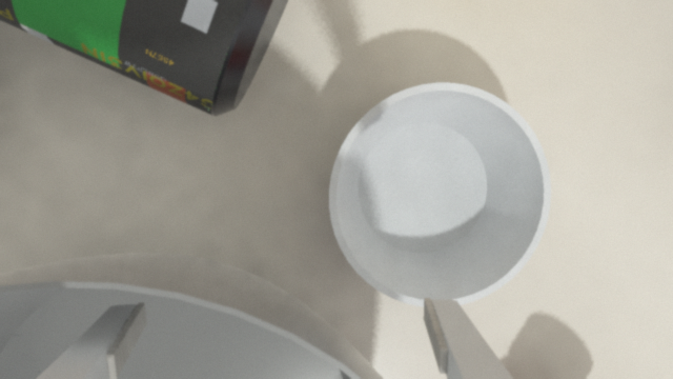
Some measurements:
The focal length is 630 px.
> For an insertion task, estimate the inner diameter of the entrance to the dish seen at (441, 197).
6.5 cm.
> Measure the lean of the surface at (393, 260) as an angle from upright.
25 deg.
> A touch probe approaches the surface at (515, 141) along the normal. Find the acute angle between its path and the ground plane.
19 deg.
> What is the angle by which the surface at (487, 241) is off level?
65 deg.
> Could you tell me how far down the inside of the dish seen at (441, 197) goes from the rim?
2.5 cm.
